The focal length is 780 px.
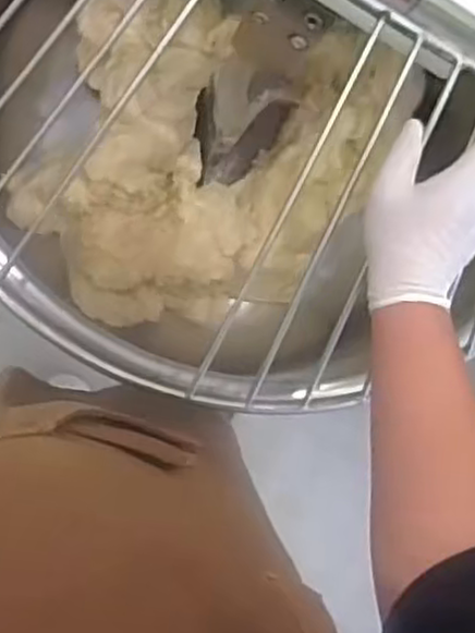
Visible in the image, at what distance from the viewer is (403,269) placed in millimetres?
553

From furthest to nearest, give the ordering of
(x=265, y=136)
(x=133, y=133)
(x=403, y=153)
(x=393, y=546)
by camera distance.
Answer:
(x=265, y=136)
(x=133, y=133)
(x=403, y=153)
(x=393, y=546)

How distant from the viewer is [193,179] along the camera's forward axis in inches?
40.69

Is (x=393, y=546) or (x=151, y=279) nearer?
(x=393, y=546)

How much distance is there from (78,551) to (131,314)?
2.511 feet

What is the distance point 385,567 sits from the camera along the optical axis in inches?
18.31

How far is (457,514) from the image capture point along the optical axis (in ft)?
1.506

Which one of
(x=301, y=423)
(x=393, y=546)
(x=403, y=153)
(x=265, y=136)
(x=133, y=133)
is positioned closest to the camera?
(x=393, y=546)

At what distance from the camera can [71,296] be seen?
1064mm

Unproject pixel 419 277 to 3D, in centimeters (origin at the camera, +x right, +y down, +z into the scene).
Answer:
(12.6, -2.7, 55.1)

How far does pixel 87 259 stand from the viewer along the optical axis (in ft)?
3.291

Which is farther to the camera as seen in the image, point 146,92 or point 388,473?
point 146,92

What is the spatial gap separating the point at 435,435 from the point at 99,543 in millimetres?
255

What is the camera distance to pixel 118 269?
1014mm

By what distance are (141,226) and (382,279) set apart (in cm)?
52.5

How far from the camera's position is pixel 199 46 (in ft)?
3.285

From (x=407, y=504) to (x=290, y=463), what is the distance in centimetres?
104.2

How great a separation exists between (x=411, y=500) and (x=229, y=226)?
58.5cm

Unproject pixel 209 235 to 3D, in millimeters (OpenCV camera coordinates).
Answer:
(-36, -103, 997)

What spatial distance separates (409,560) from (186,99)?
69.8cm

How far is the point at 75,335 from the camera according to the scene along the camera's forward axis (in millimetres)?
682

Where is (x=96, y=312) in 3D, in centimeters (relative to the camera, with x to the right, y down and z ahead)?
(-19.3, -0.6, 105.4)

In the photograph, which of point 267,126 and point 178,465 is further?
point 267,126
